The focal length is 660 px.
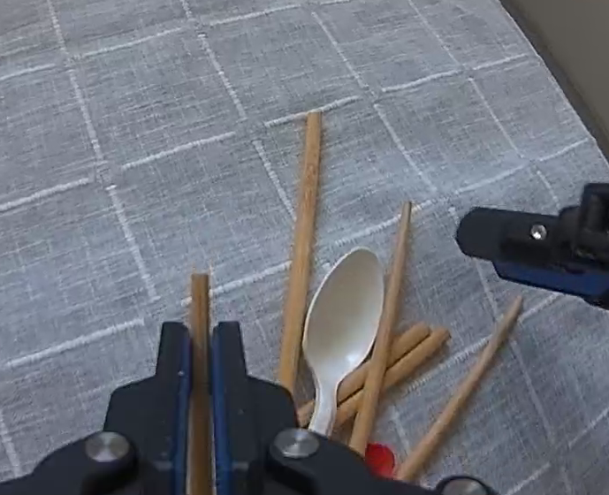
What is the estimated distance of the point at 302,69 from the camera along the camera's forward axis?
277mm

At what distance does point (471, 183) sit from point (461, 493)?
0.747 ft

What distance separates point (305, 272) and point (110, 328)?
81 mm

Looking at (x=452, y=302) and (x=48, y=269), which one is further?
(x=452, y=302)

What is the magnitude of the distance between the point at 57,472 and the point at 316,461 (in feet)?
0.109

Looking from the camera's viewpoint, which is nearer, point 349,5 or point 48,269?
point 48,269

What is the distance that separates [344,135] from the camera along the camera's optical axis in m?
0.265

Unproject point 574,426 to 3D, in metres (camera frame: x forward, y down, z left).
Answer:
(0.238, 0.089, -0.138)

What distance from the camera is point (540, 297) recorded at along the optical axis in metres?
0.259

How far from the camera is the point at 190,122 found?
0.246 m

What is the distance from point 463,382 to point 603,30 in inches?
24.32

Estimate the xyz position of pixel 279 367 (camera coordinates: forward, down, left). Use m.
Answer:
(0.208, 0.046, 0.009)

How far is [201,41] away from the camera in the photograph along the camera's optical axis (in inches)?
10.54

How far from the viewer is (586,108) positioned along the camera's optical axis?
0.695m

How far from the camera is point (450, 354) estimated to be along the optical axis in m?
0.234

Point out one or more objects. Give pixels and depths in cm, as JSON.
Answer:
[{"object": "white spoon", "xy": [344, 327], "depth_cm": 21.9}, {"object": "grey checked cloth", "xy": [92, 44], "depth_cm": 25.0}]

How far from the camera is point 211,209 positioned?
0.232 metres
